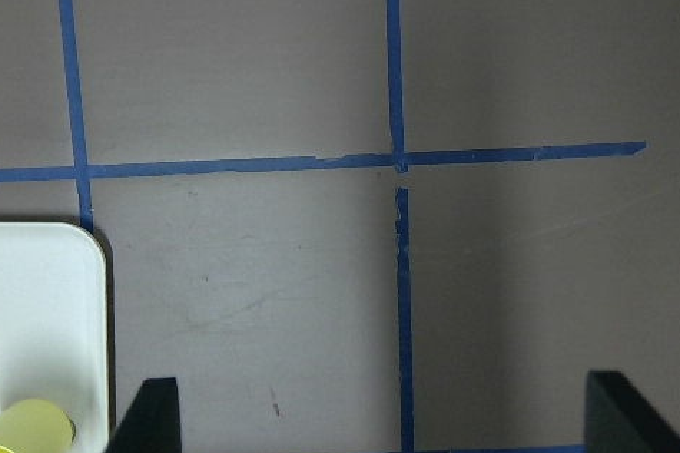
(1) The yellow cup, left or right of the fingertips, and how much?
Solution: 22.4cm to the left
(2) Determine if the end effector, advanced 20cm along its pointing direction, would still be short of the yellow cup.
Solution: yes
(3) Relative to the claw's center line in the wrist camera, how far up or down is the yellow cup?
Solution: 17.7cm down
